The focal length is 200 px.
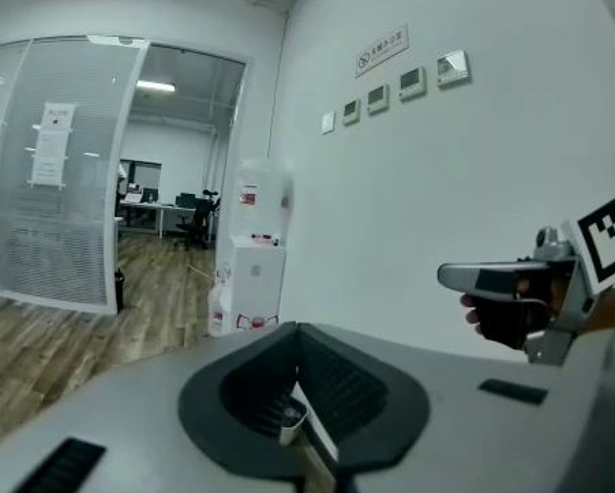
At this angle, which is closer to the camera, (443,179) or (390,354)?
(390,354)

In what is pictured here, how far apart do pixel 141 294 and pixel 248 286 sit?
1600mm

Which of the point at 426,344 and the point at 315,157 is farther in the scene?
the point at 315,157

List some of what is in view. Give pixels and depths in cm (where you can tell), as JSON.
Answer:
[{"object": "paper notice", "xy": [55, 144]}, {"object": "wall sign", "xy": [382, 49], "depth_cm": 51.6}, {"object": "white dispenser", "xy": [254, 249], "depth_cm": 105.6}]

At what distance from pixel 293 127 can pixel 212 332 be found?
1586 millimetres

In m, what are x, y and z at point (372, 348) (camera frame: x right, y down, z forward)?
(0.027, 0.042, 0.081)

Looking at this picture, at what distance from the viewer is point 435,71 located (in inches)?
15.16

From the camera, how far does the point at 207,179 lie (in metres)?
4.13

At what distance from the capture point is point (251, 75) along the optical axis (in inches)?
55.75

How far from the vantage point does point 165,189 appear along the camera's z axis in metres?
3.74

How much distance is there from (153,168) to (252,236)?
4352 millimetres

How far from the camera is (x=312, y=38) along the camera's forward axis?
92.7 cm

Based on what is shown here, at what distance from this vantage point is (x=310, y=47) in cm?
96.2

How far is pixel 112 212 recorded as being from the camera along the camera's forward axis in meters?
1.20

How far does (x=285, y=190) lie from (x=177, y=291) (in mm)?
1812

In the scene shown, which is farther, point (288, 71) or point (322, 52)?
point (288, 71)

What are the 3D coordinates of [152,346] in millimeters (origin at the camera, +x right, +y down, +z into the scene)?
(-1081, 741, 1188)

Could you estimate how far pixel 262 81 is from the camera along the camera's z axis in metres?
1.46
